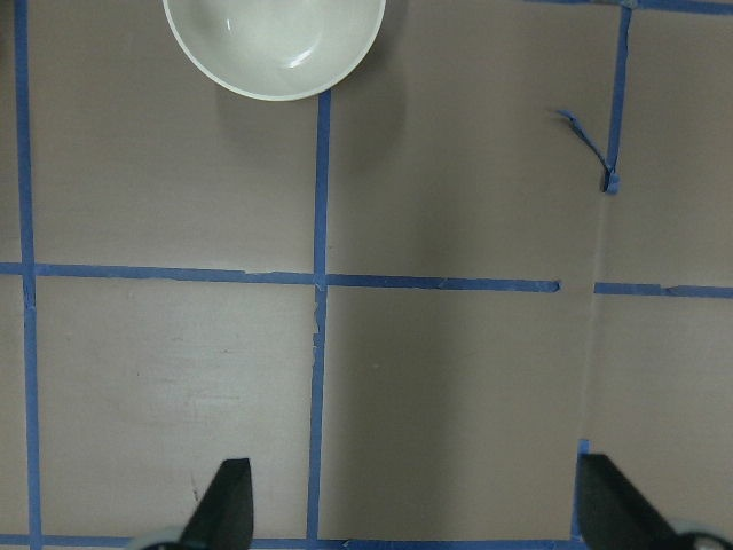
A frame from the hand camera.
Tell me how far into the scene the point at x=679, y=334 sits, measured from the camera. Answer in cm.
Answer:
It's about 47.2 cm away.
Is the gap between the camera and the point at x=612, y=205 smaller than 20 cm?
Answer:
no
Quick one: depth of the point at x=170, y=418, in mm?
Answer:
Looks like 459 mm.
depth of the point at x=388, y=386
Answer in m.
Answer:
About 0.465 m.
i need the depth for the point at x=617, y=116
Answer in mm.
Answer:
Estimated at 446 mm.
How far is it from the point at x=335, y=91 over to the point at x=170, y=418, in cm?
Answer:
roughly 31.0 cm
